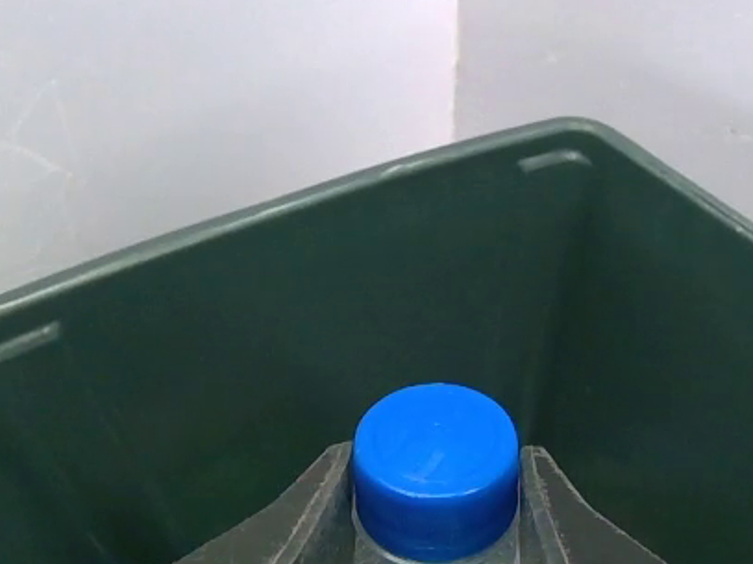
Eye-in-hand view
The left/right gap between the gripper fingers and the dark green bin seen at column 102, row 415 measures 14.3 centimetres left.
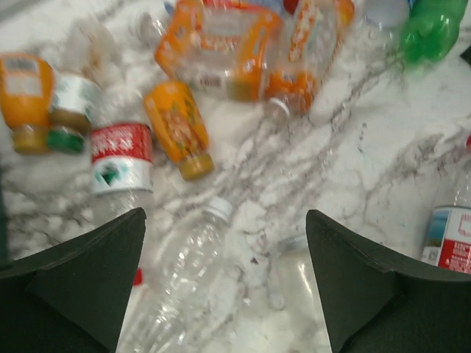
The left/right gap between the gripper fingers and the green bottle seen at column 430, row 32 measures 23.3 centimetres right.
